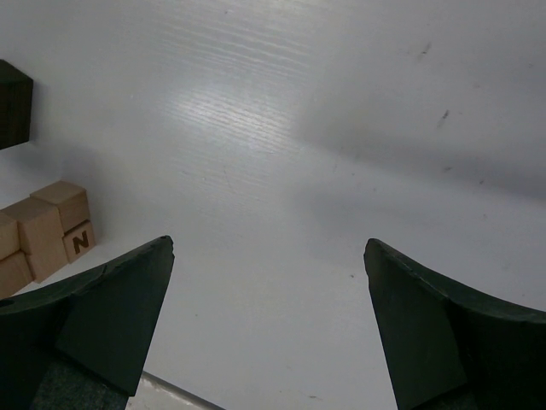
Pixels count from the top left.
sideways move needed to align with the lettered block at pixel [78, 241]? No need to be exact. Tell me briefly.
Answer:
Maybe 18 cm left.
Is the dark brown block at pixel [15, 84] to the gripper's left or to its right? Tell me briefly.
Answer:
Hmm, left.
Please estimate how far the dark brown block at pixel [15, 84] lies ahead of the gripper tips along its pointing axis. No need to be exact. Tell me briefly.
Answer:
Around 14 cm forward.
